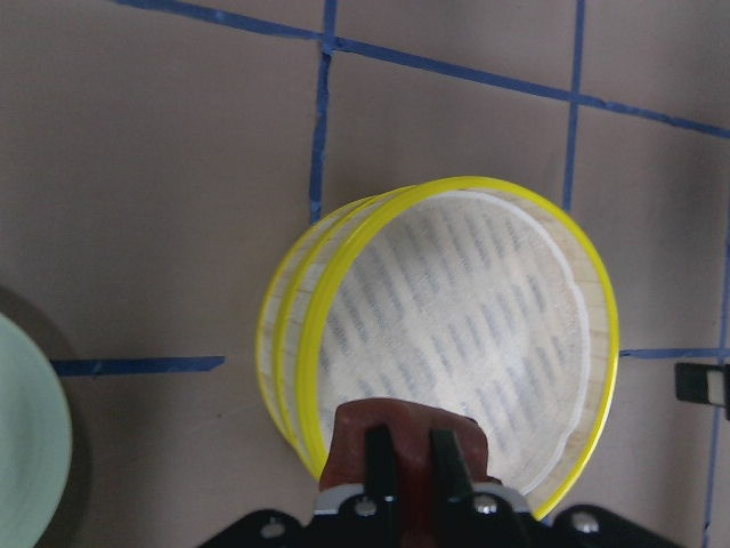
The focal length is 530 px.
depth order point x=430, y=87 vs point x=621, y=459 - farther	point x=621, y=459
nearest pick (point x=195, y=412, point x=421, y=71)	point x=195, y=412
camera range to point x=338, y=346 (inches)	12.1
depth order point x=204, y=400 vs point x=633, y=40 - farther	point x=633, y=40
point x=338, y=346 → point x=204, y=400 length (inches)	4.8
